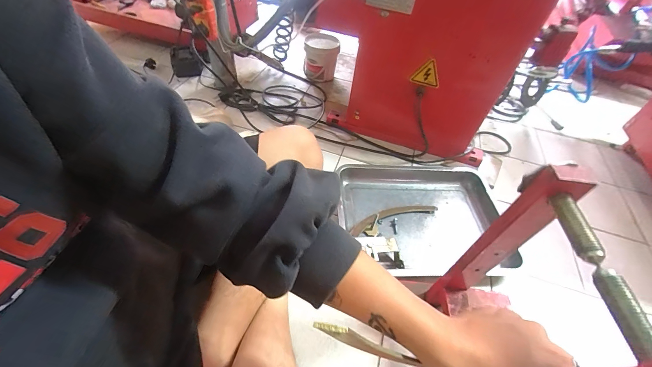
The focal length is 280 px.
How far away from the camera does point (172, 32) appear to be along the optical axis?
2.919 feet

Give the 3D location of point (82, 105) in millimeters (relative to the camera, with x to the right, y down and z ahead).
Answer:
(-161, -51, 185)

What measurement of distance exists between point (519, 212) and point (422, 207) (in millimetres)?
384

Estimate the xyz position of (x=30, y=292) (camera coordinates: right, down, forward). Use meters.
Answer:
(-0.262, 0.097, 0.249)

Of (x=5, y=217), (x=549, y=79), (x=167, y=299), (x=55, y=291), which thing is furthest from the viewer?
(x=549, y=79)

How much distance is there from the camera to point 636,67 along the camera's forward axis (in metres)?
1.035

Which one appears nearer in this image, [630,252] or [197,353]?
[197,353]

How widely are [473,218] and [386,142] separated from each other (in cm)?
31.2

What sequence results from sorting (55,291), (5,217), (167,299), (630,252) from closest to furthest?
(5,217), (55,291), (167,299), (630,252)

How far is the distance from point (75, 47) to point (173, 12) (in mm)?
1119

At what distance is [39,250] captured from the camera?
0.217 metres

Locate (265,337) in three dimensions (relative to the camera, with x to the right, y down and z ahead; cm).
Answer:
(-8.7, 22.3, 40.4)

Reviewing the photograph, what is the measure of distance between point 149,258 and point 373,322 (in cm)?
28.4

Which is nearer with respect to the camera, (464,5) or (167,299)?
(167,299)

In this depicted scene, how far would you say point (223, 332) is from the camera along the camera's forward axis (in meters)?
0.409

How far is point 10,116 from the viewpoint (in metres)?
0.171

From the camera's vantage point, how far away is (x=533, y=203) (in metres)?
0.289

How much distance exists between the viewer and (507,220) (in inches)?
12.53

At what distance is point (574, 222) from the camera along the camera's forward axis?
24.7cm

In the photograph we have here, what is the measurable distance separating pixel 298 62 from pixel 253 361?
90.0 centimetres

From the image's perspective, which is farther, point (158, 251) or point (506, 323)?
point (158, 251)

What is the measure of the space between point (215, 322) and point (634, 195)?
3.524 feet

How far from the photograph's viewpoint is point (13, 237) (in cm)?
20.3
